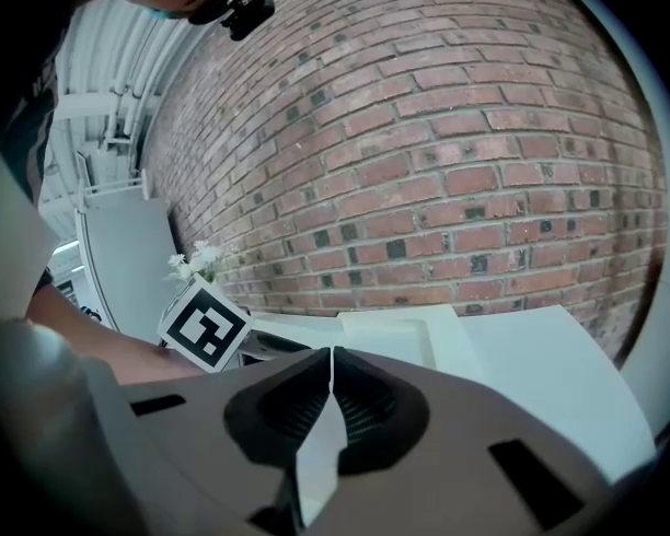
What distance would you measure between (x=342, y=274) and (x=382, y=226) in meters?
0.159

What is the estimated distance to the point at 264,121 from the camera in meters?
0.367

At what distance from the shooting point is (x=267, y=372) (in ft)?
0.218

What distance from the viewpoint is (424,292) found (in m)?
0.356

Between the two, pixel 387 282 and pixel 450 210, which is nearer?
pixel 450 210

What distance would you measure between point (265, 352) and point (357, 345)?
0.227 meters

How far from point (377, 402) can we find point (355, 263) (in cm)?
35.3

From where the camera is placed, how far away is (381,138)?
28.5 centimetres

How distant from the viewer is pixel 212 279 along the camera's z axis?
1.525 ft

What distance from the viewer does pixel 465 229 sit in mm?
279

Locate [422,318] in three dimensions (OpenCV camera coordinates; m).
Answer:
(0.158, 0.093, 0.275)

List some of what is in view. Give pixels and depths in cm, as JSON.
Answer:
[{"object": "folder", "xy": [401, 335], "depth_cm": 30.8}]

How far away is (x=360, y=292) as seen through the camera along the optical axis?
0.426m

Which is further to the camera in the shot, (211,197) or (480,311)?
(211,197)

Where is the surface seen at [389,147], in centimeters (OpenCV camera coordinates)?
(11.2, -24.9, 28.6)

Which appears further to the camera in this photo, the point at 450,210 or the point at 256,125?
the point at 256,125

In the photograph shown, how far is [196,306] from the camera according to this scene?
0.369ft

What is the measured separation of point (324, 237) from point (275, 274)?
232mm
